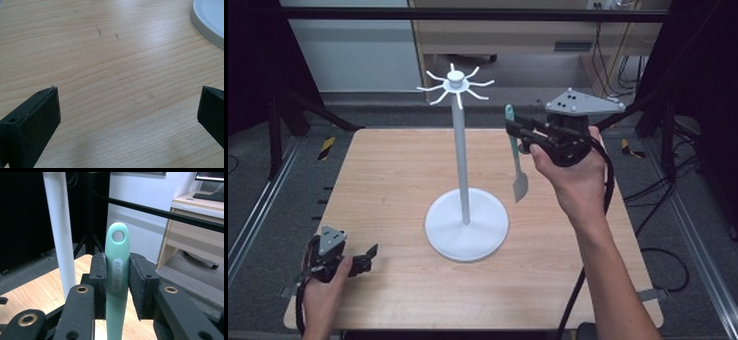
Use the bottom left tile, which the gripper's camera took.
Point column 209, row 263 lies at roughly 175.9 cm from the camera.
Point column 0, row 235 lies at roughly 116.6 cm from the camera.
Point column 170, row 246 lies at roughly 166.2 cm from the camera.
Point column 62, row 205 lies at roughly 14.1 cm from the camera.
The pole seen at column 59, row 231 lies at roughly 15.4 cm from the camera.
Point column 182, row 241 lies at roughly 140.3 cm from the camera.
